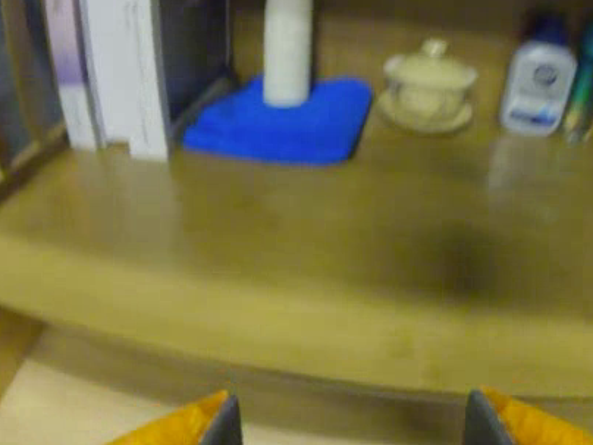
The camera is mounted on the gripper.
**Question:** Figure out the depth difference between the green bottle at [592, 63] and the closer countertop at [363, 253]
Roughly is fine. Write numbers in words.
**Answer:** eighty-five millimetres

**Question:** Would you say the blue cloth at [282, 124] sits under 200 millimetres away from the camera?
**Answer:** nope

**Question:** what depth is the saucer at [419, 125] at
Roughly is fine. Write numbers in words.
**Answer:** three hundred ninety-seven millimetres

**Question:** Which is farther away in this picture, point [577, 281] or the white pump bottle at [288, 24]?
**Answer:** the white pump bottle at [288, 24]

**Question:** Tell me the distance from the viewpoint to point [529, 182]. Roughly is fine. Write numbers in words.
**Answer:** three hundred thirty-eight millimetres

